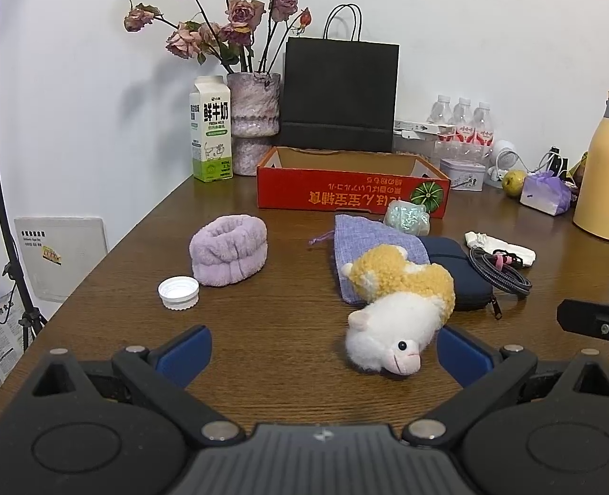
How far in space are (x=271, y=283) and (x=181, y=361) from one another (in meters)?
0.266

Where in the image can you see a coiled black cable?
(499, 273)

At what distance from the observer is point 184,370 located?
11.4cm

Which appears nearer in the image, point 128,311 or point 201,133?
point 128,311

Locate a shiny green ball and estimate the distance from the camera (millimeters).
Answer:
(407,219), 444 millimeters

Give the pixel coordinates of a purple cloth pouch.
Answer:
[374,242]

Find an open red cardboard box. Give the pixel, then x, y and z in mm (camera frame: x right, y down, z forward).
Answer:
(350, 195), at (76, -86, 573)

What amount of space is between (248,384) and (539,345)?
26.7 cm

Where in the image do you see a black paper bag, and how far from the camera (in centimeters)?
(340,96), 72.8 centimeters

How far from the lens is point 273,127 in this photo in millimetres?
759

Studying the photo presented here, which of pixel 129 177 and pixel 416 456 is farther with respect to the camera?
pixel 129 177

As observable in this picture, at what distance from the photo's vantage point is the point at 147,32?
29.30 inches

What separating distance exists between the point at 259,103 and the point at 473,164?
20.77 inches

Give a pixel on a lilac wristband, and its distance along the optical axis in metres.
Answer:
(229,253), 0.355 metres

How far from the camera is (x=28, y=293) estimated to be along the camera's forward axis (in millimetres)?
660

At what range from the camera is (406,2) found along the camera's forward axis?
71.6 cm

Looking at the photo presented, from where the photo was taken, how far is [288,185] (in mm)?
570

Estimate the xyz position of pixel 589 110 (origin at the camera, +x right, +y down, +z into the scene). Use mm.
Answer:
(914, -441, 799)

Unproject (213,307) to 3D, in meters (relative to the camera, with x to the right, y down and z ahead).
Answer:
(-0.088, 0.058, 0.332)

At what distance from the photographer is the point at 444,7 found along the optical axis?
71.5 centimetres

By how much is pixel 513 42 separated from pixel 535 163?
1.230 feet

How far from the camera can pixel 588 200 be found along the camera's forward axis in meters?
0.551

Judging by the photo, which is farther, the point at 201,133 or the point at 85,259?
the point at 85,259
